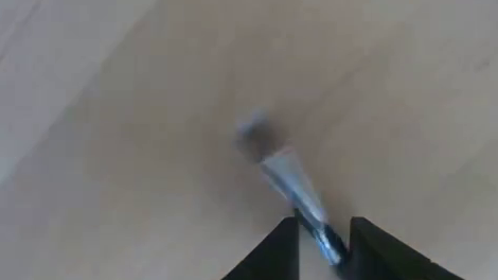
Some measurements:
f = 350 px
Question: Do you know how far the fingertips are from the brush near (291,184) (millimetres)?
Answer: approximately 20 millimetres

